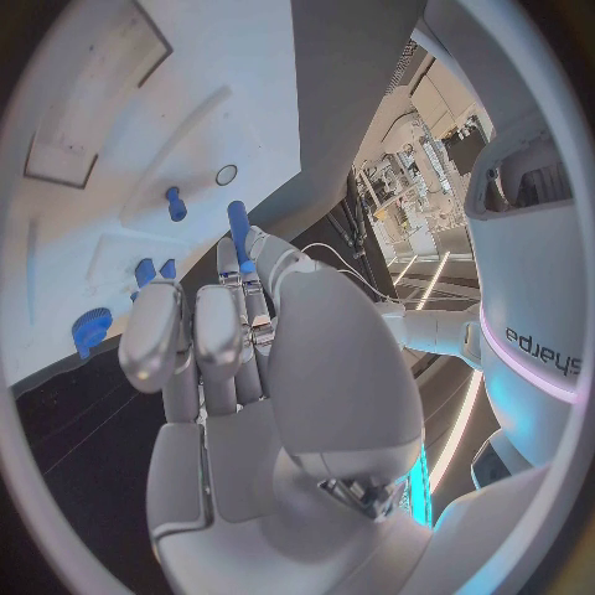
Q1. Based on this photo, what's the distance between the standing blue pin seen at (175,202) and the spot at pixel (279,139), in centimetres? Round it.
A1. Approximately 11 cm.

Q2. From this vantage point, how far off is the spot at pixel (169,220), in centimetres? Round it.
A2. Approximately 12 cm.

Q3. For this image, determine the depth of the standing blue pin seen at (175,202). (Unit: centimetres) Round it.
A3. Approximately 10 cm.

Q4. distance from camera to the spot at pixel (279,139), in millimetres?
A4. Approximately 138 mm.

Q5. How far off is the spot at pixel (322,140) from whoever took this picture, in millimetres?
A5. Approximately 182 mm.

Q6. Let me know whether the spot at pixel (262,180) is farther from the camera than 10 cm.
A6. Yep.

